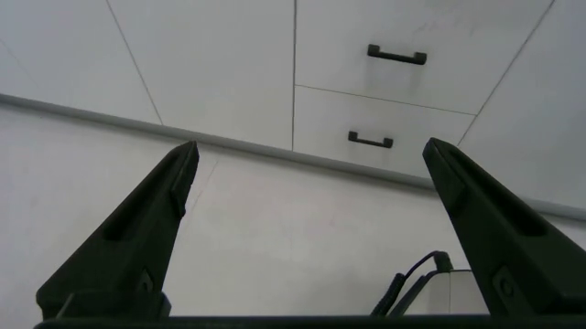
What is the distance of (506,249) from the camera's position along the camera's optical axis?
0.08 m

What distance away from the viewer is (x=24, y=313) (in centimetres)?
65.0

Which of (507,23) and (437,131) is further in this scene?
(437,131)

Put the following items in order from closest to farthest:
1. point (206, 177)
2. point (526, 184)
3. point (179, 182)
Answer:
1. point (179, 182)
2. point (526, 184)
3. point (206, 177)

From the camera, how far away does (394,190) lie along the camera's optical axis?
84.9 cm

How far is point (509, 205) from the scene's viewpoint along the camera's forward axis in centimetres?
9.1

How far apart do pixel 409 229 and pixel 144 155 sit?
798mm

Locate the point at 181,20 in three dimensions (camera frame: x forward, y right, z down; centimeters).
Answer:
(59.8, -22.0, -29.6)

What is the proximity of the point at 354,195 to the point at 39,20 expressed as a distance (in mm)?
868

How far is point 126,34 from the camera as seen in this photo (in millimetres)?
654

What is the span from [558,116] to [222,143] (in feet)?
2.57

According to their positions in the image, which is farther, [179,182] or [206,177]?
[206,177]

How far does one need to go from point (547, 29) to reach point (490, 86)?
0.11 metres

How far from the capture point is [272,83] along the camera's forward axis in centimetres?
65.6

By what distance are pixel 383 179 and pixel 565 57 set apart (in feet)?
1.54

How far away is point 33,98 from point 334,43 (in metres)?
0.93

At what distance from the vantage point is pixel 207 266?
70.8 centimetres

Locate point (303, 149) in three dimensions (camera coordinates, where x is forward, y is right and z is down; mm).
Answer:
(781, 28, -51)

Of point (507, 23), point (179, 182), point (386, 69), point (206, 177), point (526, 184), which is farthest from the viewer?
point (206, 177)

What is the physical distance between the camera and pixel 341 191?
0.84m

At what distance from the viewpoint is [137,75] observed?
0.73 meters

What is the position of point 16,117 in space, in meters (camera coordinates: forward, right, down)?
(1.025, -0.937, -0.177)

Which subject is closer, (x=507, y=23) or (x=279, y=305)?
(x=507, y=23)
